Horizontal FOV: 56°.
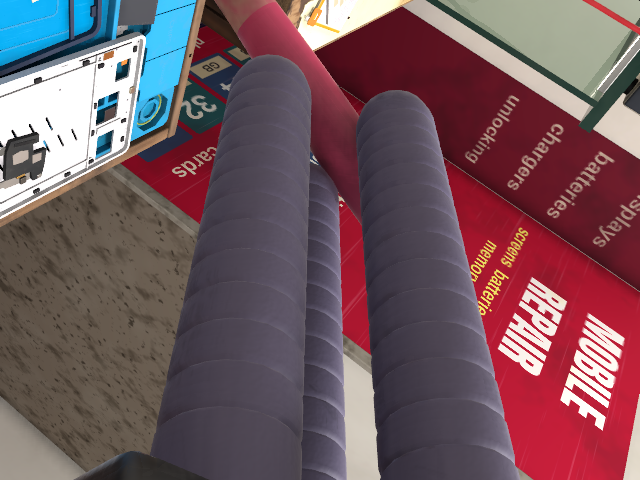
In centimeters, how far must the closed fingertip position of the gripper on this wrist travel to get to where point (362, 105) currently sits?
118.9

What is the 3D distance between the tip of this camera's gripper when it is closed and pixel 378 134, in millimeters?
25

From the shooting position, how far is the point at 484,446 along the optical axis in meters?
0.070

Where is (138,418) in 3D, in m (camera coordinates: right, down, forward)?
(-0.399, 0.392, 1.323)

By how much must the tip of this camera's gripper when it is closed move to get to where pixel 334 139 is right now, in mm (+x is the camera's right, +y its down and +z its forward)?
(3, 4, -3)

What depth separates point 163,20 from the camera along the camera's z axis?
1.576ft

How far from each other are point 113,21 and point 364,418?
67.3 centimetres

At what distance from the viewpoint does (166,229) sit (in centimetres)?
92.8

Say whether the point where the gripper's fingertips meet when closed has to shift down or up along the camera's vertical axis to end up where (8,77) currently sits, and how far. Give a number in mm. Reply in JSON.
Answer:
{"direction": "up", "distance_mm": 76}

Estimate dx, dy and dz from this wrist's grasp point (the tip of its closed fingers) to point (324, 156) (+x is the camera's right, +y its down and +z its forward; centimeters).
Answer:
(0.0, 0.8, 0.0)

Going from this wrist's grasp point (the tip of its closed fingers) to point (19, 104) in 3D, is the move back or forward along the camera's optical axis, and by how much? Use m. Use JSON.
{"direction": "forward", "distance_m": 0.267}

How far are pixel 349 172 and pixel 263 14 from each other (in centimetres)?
4.1

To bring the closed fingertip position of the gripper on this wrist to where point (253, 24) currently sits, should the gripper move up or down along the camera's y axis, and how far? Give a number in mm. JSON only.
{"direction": "up", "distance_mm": 22}

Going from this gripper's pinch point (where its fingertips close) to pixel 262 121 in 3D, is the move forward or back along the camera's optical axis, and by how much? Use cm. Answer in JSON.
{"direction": "back", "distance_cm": 3.5}

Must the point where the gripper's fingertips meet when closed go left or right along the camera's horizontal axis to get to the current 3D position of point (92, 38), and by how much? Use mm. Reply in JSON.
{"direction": "left", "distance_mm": 166}

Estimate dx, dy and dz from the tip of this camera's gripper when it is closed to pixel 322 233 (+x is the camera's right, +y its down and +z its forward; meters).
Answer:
(0.000, 0.026, -0.015)

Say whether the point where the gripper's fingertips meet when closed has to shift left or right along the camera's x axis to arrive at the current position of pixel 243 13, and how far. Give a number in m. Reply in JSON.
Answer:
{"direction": "left", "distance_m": 0.018}

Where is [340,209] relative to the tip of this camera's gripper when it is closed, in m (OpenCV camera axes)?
(0.035, -0.026, 0.905)

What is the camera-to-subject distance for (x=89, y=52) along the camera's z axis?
1.401 ft
